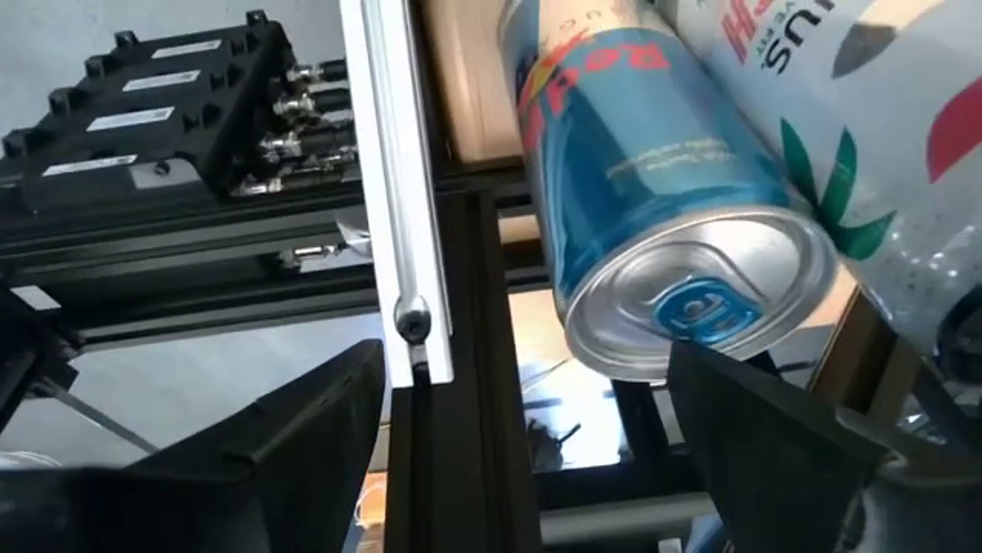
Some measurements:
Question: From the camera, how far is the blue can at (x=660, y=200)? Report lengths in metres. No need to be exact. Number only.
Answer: 0.10

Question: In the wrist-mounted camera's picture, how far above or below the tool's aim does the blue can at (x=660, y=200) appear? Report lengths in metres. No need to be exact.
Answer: 0.04 up

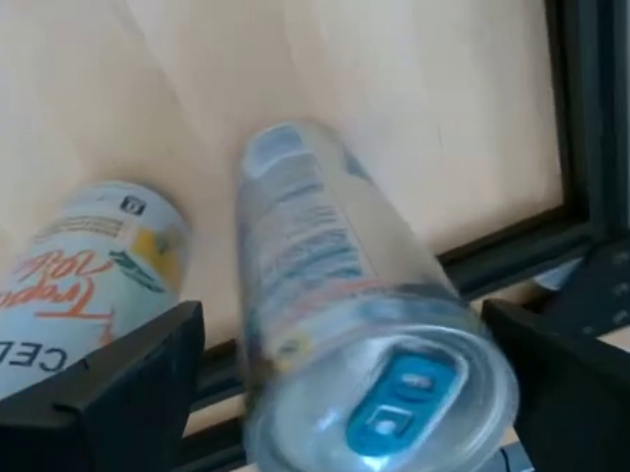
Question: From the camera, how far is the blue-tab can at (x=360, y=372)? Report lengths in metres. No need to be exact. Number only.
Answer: 0.09

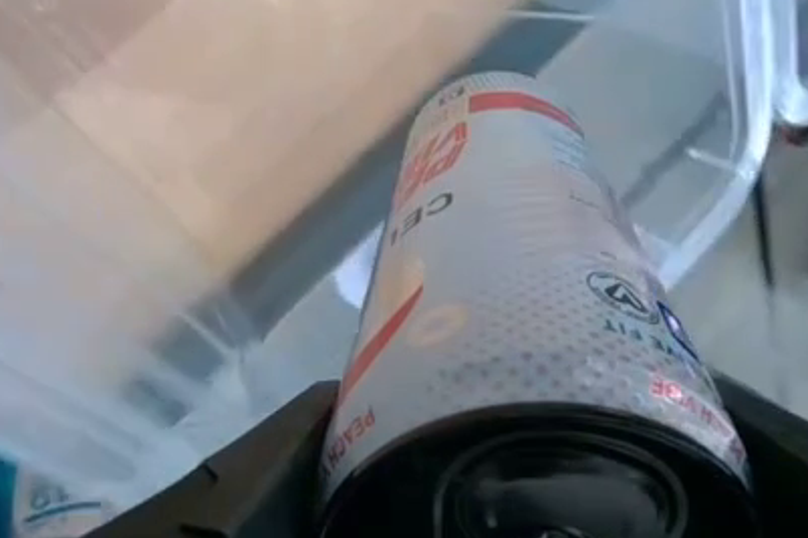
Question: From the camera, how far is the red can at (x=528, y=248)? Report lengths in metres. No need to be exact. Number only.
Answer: 0.10

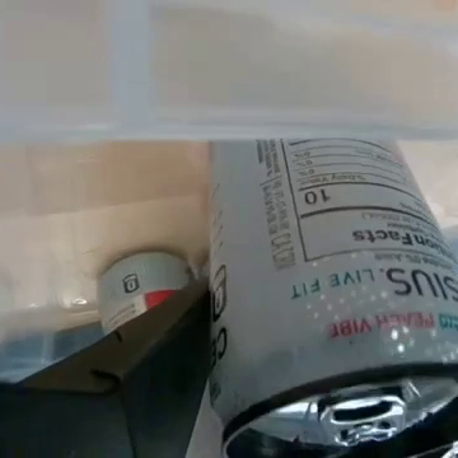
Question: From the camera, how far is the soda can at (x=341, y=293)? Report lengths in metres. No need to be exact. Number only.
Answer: 0.07

